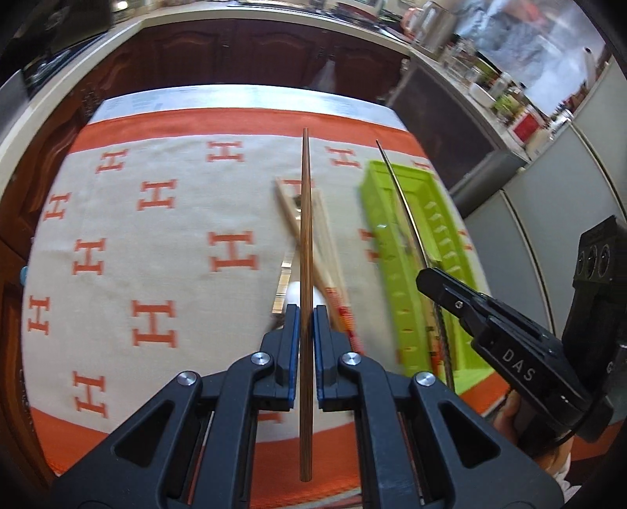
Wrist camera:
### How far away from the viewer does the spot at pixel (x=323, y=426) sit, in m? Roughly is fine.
0.18 m.

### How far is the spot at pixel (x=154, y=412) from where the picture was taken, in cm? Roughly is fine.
5 cm.

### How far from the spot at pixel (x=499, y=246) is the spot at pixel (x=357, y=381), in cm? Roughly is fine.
73 cm.

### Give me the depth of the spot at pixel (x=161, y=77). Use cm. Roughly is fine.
62 cm.

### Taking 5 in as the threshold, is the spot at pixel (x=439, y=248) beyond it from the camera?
Yes.

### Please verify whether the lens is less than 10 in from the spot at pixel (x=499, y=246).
No.

